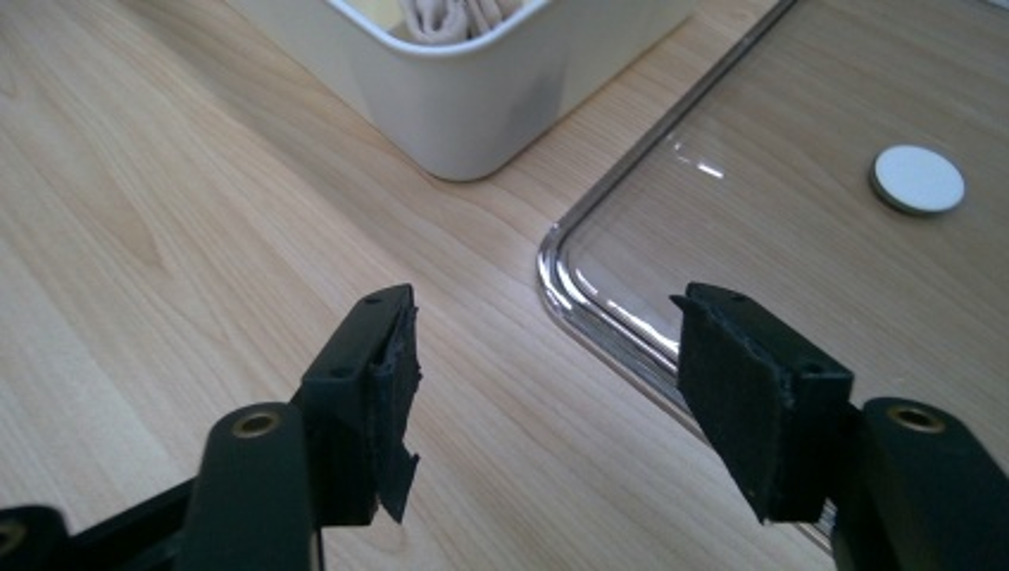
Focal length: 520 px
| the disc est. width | 3.8 cm |
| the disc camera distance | 22.1 cm |
